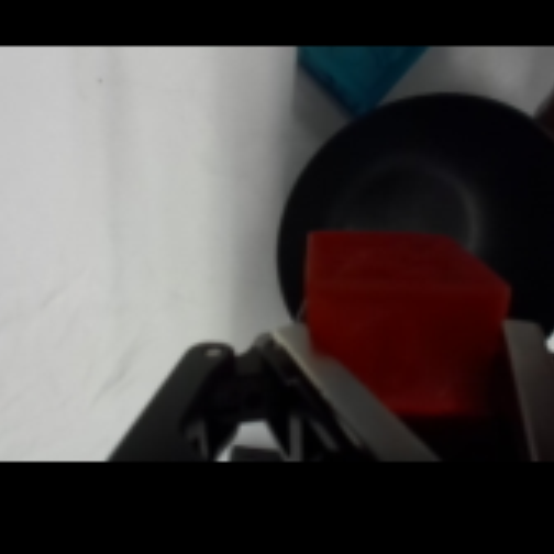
1. Is the spot at pixel x=380, y=150 or is the red cube at x=403, y=318 the farther one from the camera?
The spot at pixel x=380, y=150.
2. From the camera, how far is the black bowl at x=549, y=199?
22.7 cm.
3. What's the depth of the small teal cube at x=357, y=70 in this frame?
21.0 cm.
